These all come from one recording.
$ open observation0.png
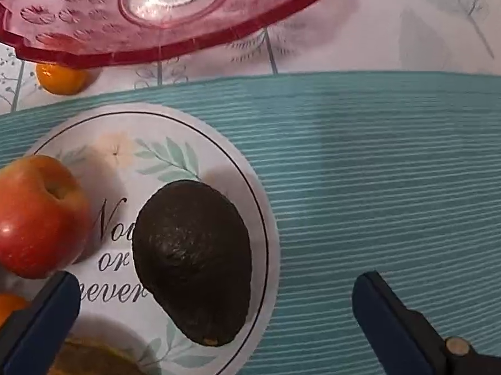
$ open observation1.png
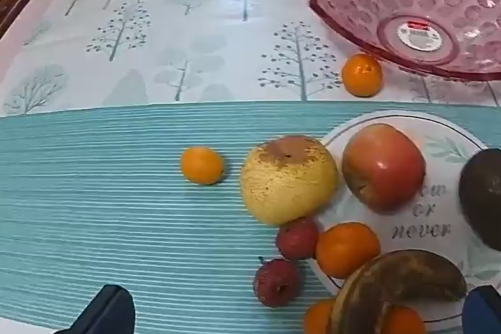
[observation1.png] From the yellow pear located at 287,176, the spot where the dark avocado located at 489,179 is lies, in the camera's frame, 6.1 in right, 0.1 in down and 0.6 in forward.
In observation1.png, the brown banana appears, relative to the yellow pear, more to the right.
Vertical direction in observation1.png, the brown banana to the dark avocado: up.
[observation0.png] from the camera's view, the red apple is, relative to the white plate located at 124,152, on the left.
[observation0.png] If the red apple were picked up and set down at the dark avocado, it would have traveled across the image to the right.
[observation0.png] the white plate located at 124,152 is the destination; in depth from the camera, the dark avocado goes farther
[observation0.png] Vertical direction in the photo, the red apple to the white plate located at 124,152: up.
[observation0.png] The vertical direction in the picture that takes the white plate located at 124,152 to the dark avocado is down.
